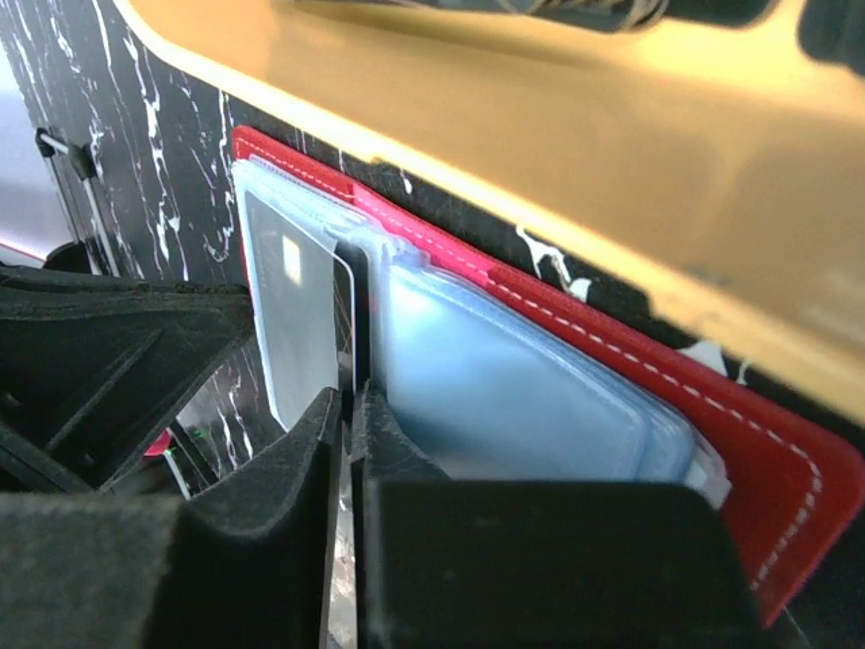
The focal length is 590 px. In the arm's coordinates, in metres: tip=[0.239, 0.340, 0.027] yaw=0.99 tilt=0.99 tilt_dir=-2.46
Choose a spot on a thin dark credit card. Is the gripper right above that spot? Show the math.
Thin dark credit card: pixel (298, 304)
Going straight down, the gripper lands at: (357, 394)
Error right in the image: about -0.026 m
Error up in the image: about 0.015 m
Image right, in the arm's axes = (cos(yaw), sin(yaw)) = (cos(0.99), sin(0.99)) = (0.549, 0.836)
Image up, in the arm's axes = (-sin(yaw), cos(yaw)) = (-0.836, 0.549)
Move = error right * image right + error up * image up = -0.026 * (0.549, 0.836) + 0.015 * (-0.836, 0.549) = (-0.027, -0.014) m
New position = tip + move = (0.239, 0.340) + (-0.027, -0.014) = (0.212, 0.326) m
Length of the move = sqrt((-0.027)^2 + (-0.014)^2) = 0.030 m
Lined up (within 0.02 m)? 0.030 >= 0.02, so no
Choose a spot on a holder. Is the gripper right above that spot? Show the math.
Holder: pixel (764, 467)
Going straight down, the gripper lands at: (357, 394)
Error right in the image: about 0.083 m
Error up in the image: about 0.045 m (measured in the arm's xy plane; from this camera angle, the point appears below the landing spot)
Image right, in the arm's axes = (cos(yaw), sin(yaw)) = (cos(0.99), sin(0.99)) = (0.549, 0.836)
Image up, in the arm's axes = (-sin(yaw), cos(yaw)) = (-0.836, 0.549)
Move = error right * image right + error up * image up = 0.083 * (0.549, 0.836) + 0.045 * (-0.836, 0.549) = (0.008, 0.094) m
New position = tip + move = (0.239, 0.340) + (0.008, 0.094) = (0.247, 0.434) m
Length of the move = sqrt(0.008^2 + 0.094^2) = 0.094 m
Lined up (within 0.02 m)? 0.094 >= 0.02, so no
